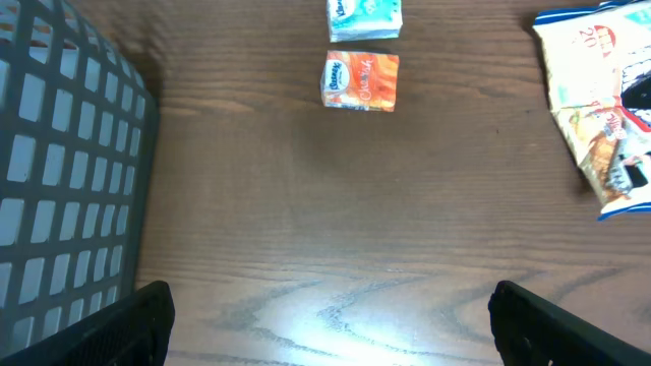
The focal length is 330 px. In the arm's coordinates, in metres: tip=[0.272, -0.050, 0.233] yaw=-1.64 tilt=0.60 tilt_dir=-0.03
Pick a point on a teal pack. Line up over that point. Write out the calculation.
Teal pack: at (362, 19)
Going straight down, the gripper lands at: (333, 251)
Gap right in the image ≈ 0.028 m
Gap up in the image ≈ 0.232 m
Image right, in the arm's axes = (cos(yaw), sin(yaw)) = (cos(-1.64), sin(-1.64)) = (-0.069, -0.998)
Image up, in the arm's axes = (-sin(yaw), cos(yaw)) = (0.998, -0.069)
Move = gap right × image right + gap up × image up = 0.028 × (-0.069, -0.998) + 0.232 × (0.998, -0.069) = (0.230, -0.044) m
New position = tip + move = (0.272, -0.050) + (0.230, -0.044) = (0.502, -0.094) m
Length of the move = √(0.230² + (-0.044)²) = 0.234 m
Already lined up (within 0.02 m)? 0.234 ≥ 0.02, so no
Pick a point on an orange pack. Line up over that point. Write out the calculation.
Orange pack: at (360, 72)
Going straight down, the gripper lands at: (333, 251)
Gap right in the image ≈ 0.026 m
Gap up in the image ≈ 0.176 m
Image right, in the arm's axes = (cos(yaw), sin(yaw)) = (cos(-1.64), sin(-1.64)) = (-0.069, -0.998)
Image up, in the arm's axes = (-sin(yaw), cos(yaw)) = (0.998, -0.069)
Move = gap right × image right + gap up × image up = 0.026 × (-0.069, -0.998) + 0.176 × (0.998, -0.069) = (0.174, -0.038) m
New position = tip + move = (0.272, -0.050) + (0.174, -0.038) = (0.446, -0.088) m
Length of the move = √(0.174² + (-0.038)²) = 0.178 m
Already lined up (within 0.02 m)? 0.178 ≥ 0.02, so no
